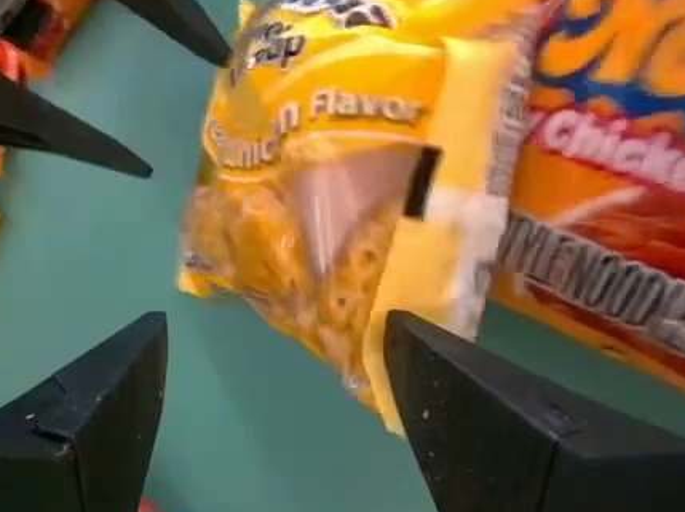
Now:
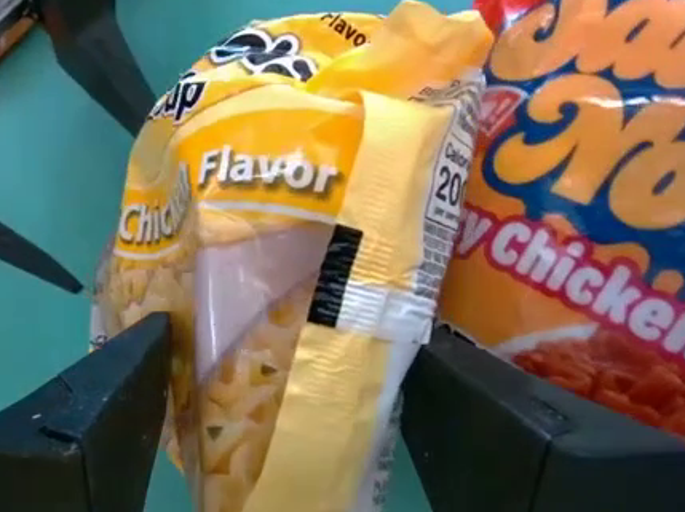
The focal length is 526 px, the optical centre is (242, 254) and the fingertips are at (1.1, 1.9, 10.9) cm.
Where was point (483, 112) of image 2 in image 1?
[534, 29]
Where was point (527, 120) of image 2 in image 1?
[569, 16]
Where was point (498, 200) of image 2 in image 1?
[548, 93]
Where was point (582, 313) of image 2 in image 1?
[628, 179]
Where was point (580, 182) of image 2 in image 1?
[621, 65]
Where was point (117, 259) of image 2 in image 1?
[221, 182]
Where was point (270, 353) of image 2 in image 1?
[372, 244]
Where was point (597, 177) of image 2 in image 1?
[636, 58]
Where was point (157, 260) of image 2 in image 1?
[259, 182]
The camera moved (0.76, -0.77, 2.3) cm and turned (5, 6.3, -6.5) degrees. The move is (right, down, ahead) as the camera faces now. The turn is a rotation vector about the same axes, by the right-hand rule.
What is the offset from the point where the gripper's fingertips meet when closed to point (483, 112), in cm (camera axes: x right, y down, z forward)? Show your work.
Match in image 1: (534, 29)
Lens distortion: too large to triangulate
Estimated depth ≈ 11.1 cm
Right of the camera = (x − centre x) × depth / focal length = (483 − 242) × 11.1 / 526 = 5.1 cm
Down from the camera = (y − centre y) × depth / focal length = (112 − 254) × 11.1 / 526 = -3.0 cm
From the fingertips = (right, down, depth) − fingertips = (5.1, -3.0, 11.1) − (1.1, 1.9, 10.9) = (4.0, -4.9, 0.2) cm
Between the fingers? no
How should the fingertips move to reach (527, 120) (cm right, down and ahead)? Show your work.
Match in image 1: (569, 16)
Lens distortion: small, but the shift is too small to rely on once the turn is undone
Estimated depth ≈ 10.2 cm
Right of the camera = (x − centre x) × depth / focal length = (527 − 242) × 10.2 / 526 = 5.5 cm
Down from the camera = (y − centre y) × depth / focal length = (120 − 254) × 10.2 / 526 = -2.6 cm
From the fingertips = (right, down, depth) − fingertips = (5.5, -2.6, 10.2) − (1.1, 1.9, 10.9) = (4.4, -4.5, -0.7) cm
Between the fingers? no
